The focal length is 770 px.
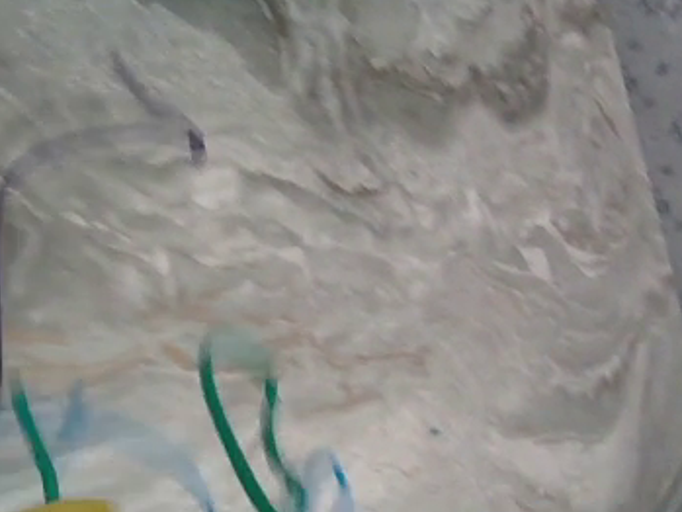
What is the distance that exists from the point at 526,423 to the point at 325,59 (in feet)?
0.71

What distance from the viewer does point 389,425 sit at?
32.4 centimetres

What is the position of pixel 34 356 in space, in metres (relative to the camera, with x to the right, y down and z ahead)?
(-0.085, 0.028, 0.219)

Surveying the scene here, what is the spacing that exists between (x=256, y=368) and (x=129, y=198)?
74 millimetres

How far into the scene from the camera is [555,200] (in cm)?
47.9

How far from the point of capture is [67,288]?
0.754ft

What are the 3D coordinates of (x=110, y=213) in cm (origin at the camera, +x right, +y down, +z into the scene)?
(-7.1, -1.3, 24.4)

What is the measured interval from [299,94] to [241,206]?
2.43 inches

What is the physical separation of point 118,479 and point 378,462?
0.12m

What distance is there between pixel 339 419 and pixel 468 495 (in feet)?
0.31

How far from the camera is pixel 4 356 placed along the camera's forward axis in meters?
0.21

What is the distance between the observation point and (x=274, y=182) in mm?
299

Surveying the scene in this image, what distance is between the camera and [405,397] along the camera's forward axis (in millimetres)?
335

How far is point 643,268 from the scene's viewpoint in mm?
572

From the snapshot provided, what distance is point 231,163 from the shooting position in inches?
11.18

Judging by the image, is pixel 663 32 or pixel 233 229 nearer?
pixel 233 229

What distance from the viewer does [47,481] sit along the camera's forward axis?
0.709 ft

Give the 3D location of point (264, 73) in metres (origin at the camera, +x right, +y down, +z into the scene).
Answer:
(-0.030, -0.072, 0.305)

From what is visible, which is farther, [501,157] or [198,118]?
[501,157]

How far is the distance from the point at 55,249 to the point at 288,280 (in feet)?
0.30

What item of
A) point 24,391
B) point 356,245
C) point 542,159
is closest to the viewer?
point 24,391

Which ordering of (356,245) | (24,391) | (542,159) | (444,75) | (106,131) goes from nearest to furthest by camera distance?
(24,391) < (106,131) < (356,245) < (444,75) < (542,159)

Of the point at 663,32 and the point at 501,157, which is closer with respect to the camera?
the point at 501,157
